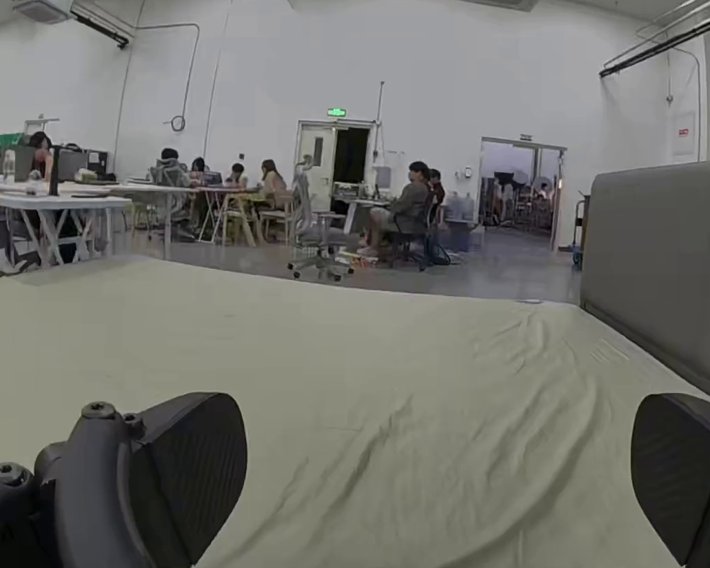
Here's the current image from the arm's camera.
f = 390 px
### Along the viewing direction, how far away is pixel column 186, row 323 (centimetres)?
98.5 centimetres.

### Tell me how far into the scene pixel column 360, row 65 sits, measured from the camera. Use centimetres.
666.9 centimetres.

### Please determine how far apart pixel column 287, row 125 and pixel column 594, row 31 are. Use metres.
6.716 metres.

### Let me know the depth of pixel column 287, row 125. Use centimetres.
708.3 centimetres.

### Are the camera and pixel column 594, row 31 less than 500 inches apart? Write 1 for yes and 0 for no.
1

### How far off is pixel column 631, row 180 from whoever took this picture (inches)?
36.9 inches.

